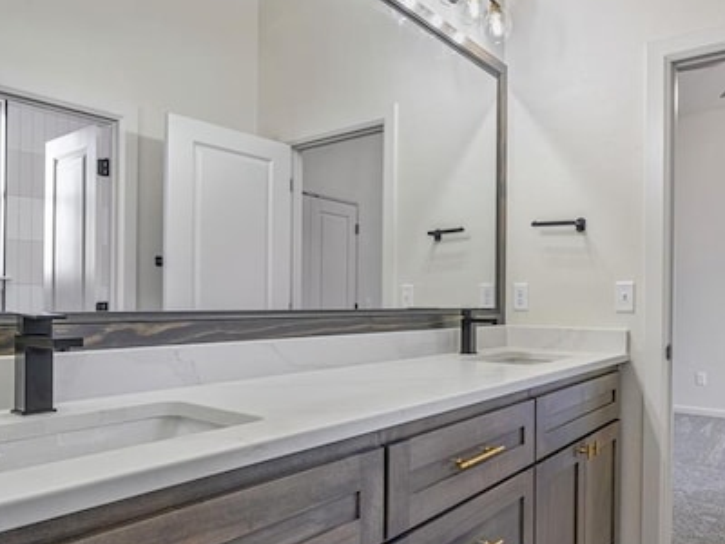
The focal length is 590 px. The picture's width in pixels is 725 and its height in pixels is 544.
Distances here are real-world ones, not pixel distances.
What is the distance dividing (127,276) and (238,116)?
0.51 m

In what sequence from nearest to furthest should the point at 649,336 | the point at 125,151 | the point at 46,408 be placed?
the point at 46,408 → the point at 125,151 → the point at 649,336

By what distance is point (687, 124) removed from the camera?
5.06 metres

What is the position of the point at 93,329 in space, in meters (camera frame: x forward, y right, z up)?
(1.31, -0.55, -0.12)

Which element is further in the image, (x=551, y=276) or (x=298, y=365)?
(x=551, y=276)

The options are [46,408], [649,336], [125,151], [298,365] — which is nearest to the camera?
[46,408]

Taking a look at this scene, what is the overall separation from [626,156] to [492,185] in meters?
0.56

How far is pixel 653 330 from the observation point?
2.06m

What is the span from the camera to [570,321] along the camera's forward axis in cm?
229

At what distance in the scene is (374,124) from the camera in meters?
2.07

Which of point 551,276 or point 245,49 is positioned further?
point 551,276

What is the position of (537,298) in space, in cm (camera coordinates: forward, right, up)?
(240, 74, -11)

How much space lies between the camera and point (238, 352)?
60.5 inches

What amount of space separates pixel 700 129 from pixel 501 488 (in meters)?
4.84

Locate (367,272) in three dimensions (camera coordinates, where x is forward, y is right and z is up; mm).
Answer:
(2005, 21, -6)

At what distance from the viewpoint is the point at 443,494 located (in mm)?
1190

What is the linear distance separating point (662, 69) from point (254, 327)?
67.5 inches

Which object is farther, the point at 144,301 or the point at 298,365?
the point at 298,365

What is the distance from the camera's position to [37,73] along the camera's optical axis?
4.16 feet

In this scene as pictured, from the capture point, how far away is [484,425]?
4.36 ft

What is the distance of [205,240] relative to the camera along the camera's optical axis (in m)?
1.54

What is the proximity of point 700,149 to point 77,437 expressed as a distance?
5.41 metres

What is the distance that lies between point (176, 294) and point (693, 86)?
14.7 feet
